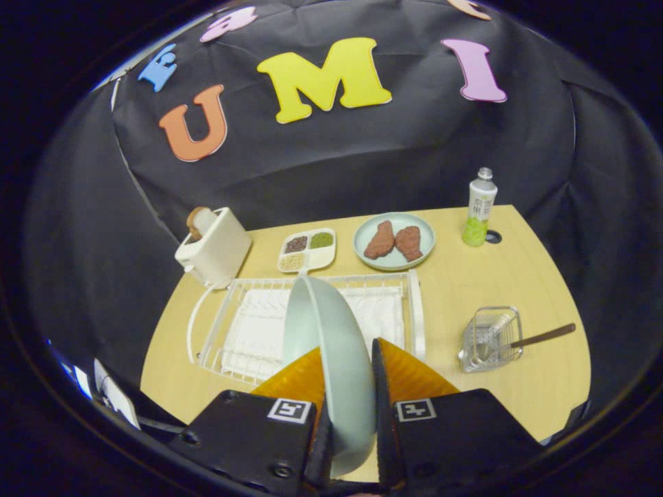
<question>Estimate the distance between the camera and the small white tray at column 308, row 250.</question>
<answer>62.7cm</answer>
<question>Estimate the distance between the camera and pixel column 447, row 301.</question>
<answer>40.3cm</answer>
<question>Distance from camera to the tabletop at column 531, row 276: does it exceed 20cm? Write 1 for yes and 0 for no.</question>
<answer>1</answer>
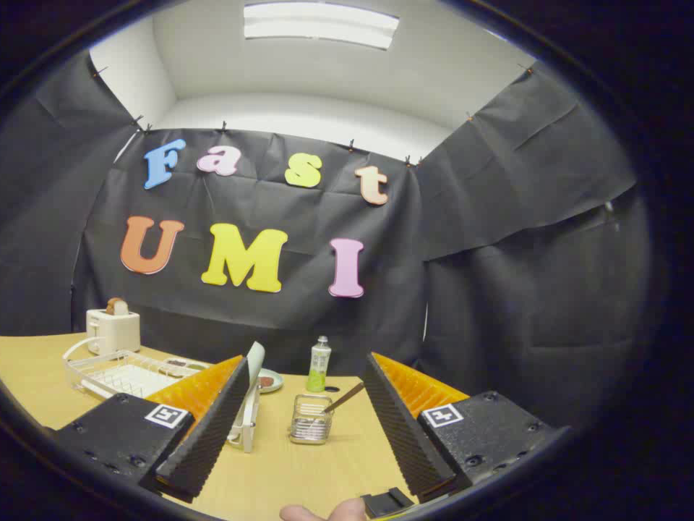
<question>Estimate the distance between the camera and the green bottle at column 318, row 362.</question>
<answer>64.1cm</answer>
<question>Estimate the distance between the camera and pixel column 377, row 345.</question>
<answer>102.4cm</answer>
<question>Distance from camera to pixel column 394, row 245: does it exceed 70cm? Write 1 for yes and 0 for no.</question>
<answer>1</answer>
